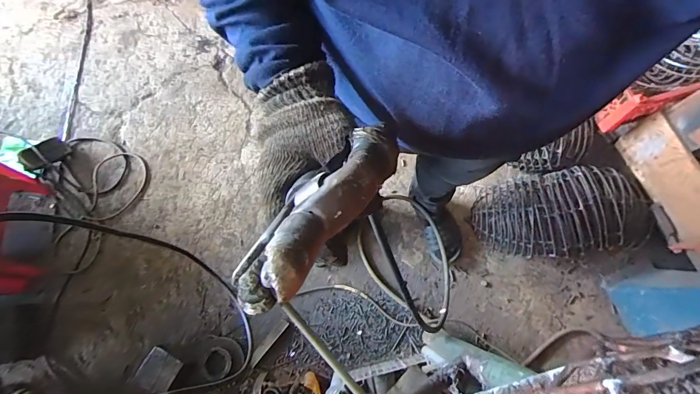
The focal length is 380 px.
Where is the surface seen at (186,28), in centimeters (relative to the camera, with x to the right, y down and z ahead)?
(-62.4, -64.1, 144.1)

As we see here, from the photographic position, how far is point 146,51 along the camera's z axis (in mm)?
1411

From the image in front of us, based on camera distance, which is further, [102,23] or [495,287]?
[102,23]

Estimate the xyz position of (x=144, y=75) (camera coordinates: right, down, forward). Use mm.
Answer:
(-749, -441, 1377)

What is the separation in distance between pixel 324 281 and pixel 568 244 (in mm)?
700

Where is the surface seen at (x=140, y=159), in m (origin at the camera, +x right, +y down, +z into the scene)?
(-0.709, -0.127, 1.278)

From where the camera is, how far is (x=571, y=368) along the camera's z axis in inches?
9.68

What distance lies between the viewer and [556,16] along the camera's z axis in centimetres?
21.2

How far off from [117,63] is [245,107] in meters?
0.508

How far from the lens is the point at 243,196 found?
4.053 feet

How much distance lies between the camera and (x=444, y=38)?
0.225m

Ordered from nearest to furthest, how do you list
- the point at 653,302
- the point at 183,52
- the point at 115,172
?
1. the point at 653,302
2. the point at 115,172
3. the point at 183,52

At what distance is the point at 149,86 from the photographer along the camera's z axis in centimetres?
136.5

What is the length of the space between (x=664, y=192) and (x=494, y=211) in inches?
18.53

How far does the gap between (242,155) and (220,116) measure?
0.174m

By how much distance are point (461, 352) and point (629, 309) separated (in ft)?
2.378

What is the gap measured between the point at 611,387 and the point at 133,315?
1.205 meters

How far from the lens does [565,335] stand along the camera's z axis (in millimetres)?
1103

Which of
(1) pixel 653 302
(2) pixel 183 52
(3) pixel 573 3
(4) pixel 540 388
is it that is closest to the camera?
(3) pixel 573 3

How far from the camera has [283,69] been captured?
303 mm

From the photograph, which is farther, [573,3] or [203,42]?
[203,42]

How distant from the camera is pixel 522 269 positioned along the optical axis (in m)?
1.163

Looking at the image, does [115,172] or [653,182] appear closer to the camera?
[653,182]
